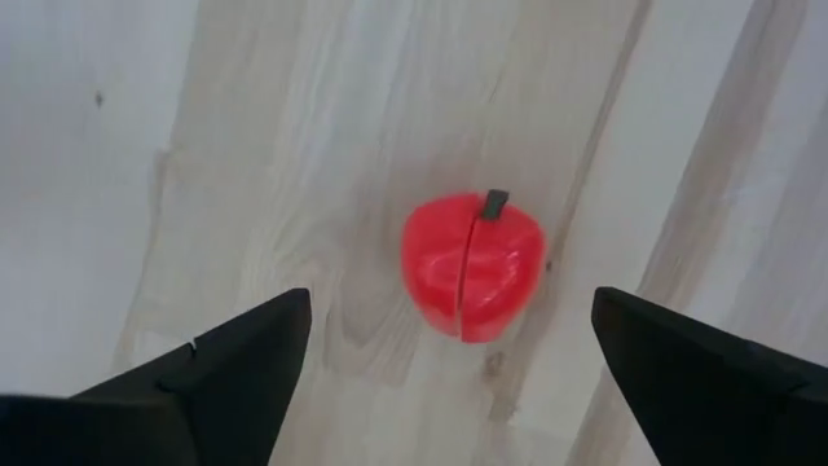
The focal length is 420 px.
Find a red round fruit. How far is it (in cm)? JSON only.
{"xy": [468, 264], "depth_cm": 14.9}
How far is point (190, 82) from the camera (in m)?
0.189
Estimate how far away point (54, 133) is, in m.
0.194
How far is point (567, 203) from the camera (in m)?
0.191
